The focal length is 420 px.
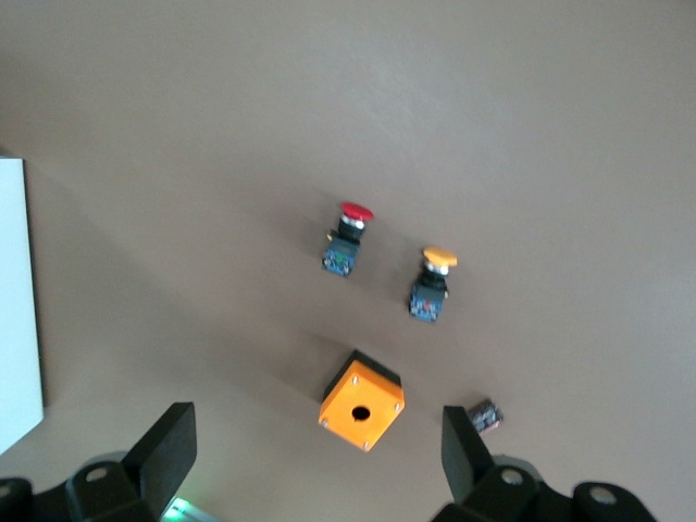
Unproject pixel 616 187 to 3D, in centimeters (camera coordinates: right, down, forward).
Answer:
(29.4, -8.3, 46.2)

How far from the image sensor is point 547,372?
0.524m

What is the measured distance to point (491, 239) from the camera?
48.4 centimetres

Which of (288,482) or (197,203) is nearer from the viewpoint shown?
(197,203)

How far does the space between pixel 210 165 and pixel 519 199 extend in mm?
351

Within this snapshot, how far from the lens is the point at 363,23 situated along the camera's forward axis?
1.416ft

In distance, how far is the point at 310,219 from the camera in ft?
1.600

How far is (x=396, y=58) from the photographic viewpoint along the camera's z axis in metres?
0.439

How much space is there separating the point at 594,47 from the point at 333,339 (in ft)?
1.408

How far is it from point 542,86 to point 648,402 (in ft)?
1.358

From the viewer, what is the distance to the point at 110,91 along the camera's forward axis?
1.513ft

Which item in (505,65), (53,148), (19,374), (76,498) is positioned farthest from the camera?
(19,374)

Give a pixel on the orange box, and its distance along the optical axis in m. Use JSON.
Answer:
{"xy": [362, 400], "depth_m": 0.477}

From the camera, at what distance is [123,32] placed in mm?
445

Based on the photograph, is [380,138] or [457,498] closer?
[457,498]

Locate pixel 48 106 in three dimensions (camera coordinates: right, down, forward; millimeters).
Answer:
(-340, -176, 468)

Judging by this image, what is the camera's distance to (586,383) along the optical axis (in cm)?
52.5

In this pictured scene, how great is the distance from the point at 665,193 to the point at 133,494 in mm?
554
